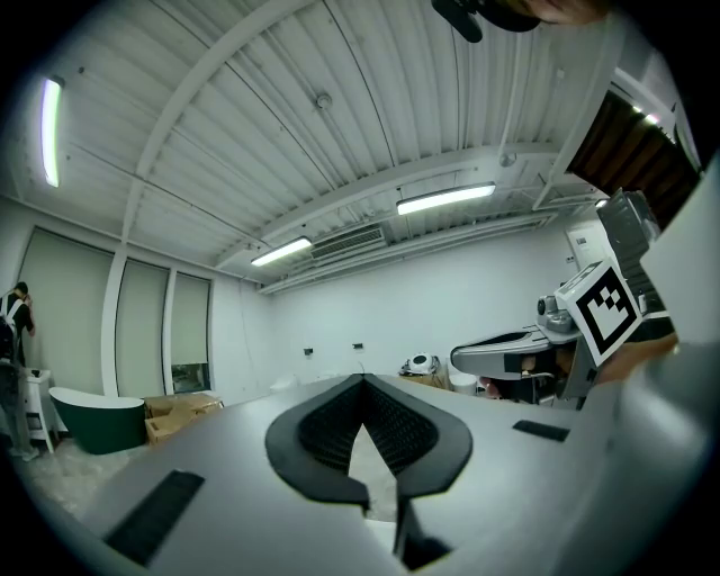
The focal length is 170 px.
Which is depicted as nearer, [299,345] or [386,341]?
[386,341]

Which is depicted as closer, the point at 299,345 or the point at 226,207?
the point at 226,207

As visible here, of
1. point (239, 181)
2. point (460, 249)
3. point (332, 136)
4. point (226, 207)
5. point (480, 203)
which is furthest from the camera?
point (460, 249)

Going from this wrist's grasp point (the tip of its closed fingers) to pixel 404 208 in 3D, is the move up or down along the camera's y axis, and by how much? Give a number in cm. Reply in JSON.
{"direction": "up", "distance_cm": 98.6}

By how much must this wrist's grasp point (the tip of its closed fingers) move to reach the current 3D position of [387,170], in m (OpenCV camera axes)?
(0.293, -1.365, 1.543)

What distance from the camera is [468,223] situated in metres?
2.806

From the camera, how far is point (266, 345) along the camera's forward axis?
11.925ft

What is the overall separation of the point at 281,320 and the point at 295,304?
0.560 meters

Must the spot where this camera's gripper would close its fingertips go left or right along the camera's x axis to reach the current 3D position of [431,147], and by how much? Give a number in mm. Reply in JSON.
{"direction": "right", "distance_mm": 741}

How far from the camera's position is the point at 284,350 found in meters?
3.740

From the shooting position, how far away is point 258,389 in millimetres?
3088

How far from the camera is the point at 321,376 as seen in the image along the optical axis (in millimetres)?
2964

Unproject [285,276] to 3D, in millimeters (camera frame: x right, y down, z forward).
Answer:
(-1800, -303, 3886)

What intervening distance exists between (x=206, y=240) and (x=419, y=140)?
10.836 ft

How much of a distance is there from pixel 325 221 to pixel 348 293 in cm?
152.7

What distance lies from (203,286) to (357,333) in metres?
3.208

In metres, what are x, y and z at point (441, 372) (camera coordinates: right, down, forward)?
(1.074, 1.116, 2.001)

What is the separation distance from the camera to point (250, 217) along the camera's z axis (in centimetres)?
202.5

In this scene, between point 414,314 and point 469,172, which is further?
point 414,314

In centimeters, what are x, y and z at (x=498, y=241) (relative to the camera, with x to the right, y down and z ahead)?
(257.9, -88.7, 260.6)

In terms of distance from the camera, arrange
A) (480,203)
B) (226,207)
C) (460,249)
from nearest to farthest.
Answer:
(226,207), (480,203), (460,249)

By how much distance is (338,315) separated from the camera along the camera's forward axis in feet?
11.248

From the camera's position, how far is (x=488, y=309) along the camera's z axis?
2.489 meters

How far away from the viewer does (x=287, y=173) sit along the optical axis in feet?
5.039

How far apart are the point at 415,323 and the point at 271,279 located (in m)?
3.449

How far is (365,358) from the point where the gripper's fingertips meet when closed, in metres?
3.213

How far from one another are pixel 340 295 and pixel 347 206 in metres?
1.835
